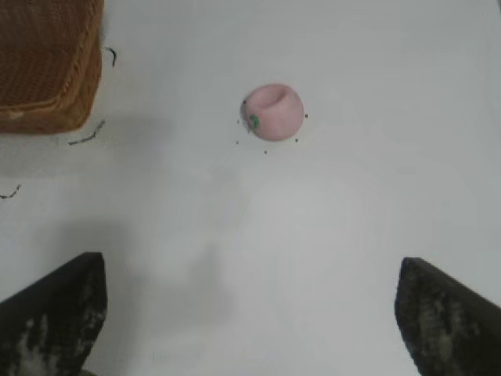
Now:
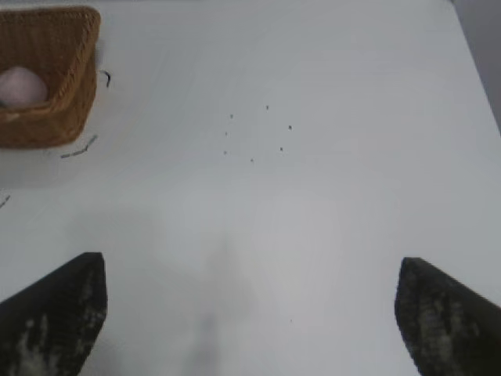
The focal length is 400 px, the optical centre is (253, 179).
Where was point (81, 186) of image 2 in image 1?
[92, 180]
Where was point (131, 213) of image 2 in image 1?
[143, 213]
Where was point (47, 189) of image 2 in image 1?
[58, 181]
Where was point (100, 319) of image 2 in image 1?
on the gripper
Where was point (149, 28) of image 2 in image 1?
out of view
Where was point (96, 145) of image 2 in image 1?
[105, 130]
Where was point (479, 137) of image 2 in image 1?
out of view
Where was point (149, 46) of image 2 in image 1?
out of view
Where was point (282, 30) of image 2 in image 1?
out of view
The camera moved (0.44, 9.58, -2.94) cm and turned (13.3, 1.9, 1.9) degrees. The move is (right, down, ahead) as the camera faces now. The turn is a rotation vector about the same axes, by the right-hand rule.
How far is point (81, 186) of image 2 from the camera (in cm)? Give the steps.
Same point in image 1: (92, 180)
Lens distortion: small
Corrected for the turn = (92, 180) rotated by (-13.3, -1.9, -1.9) degrees = (73, 281)
Disparity in y = 281 − 186 = 95 px
Pixels from centre = 281 − 179 = 102 px
Depth = (focal length × move down − pixels from centre × move ahead) / disparity = (400 × 9.58 − 102 × (-2.94)) / 95 = (3832 − (-299.88)) / 95 = 4131.88 / 95 = 43.5 cm
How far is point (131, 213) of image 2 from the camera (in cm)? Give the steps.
Same point in image 1: (143, 213)
Lens distortion: small
Corrected for the turn = (143, 213) rotated by (-13.3, -1.9, -1.9) degrees = (125, 315)
Disparity in y = 315 − 213 = 102 px
Pixels from centre = 315 − 179 = 136 px
Depth = (focal length × move down − pixels from centre × move ahead) / disparity = (400 × 9.58 − 136 × (-2.94)) / 102 = (3832 − (-399.84)) / 102 = 4231.84 / 102 = 41.5 cm
